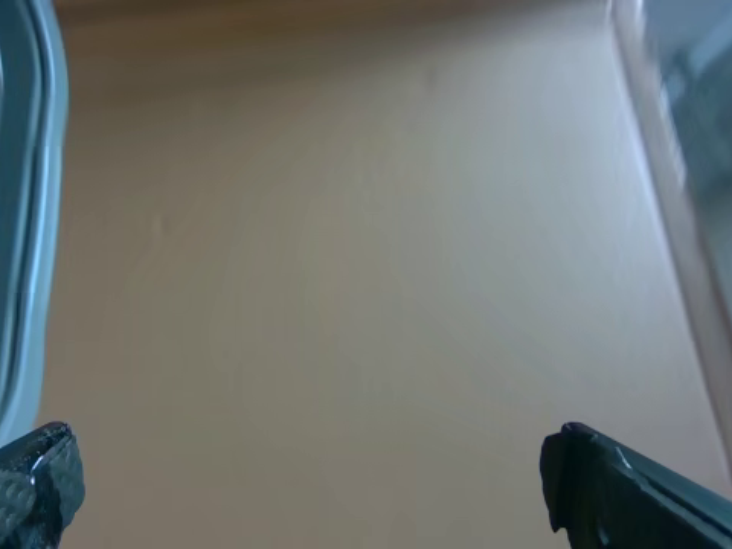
I need the actual distance from the spot at x=400, y=211 to the spot at x=607, y=324, not the on-screen one. Write numbers in words.
twenty-three centimetres
I need the actual distance from the spot at x=435, y=456 to the spot at x=285, y=122, not the on-screen one. Write numbers in words.
thirty-eight centimetres
I need the actual distance from the spot at x=232, y=465 to the spot at x=25, y=409, not the on-screen one. Write numbers in words.
twenty-seven centimetres
Depth reading at the spot at x=435, y=456? Write numbers in words.
forty-six centimetres
Does the gap between the lens and the spot at x=400, y=211 exceed 94 centimetres?
no
Need depth of the spot at x=232, y=465 from the camera. Write numbers in words.
forty-six centimetres
How much distance separates the camera from the spot at x=607, y=324? Write numbers in words.
fifty centimetres
distance from camera to the spot at x=285, y=122? Write numbers in words.
fifty-five centimetres
